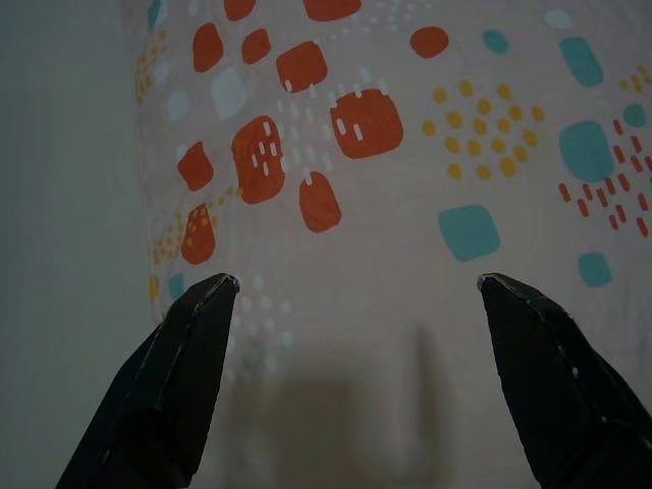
**Question:** Can you tell how far the point at (297, 286) is from the camera in m? Tell me briefly.
**Answer:** Roughly 0.205 m.

**Question:** From the camera's point of view, is the point at (550, 447) more than 0.1 m away? Yes or no?
**Answer:** no

**Question:** Now determine: the point at (447, 457) or the point at (477, 29), which is farther from the camera? Tell me briefly.
**Answer:** It would be the point at (477, 29).

**Question:** How far do you reckon the point at (346, 37) is from the point at (550, 447) in m? Tell me briefly.
**Answer:** ~0.210 m

**Question:** Please report the distance between the lens and the point at (257, 311). Measure in m. Tell me briefly.
**Answer:** Roughly 0.210 m.

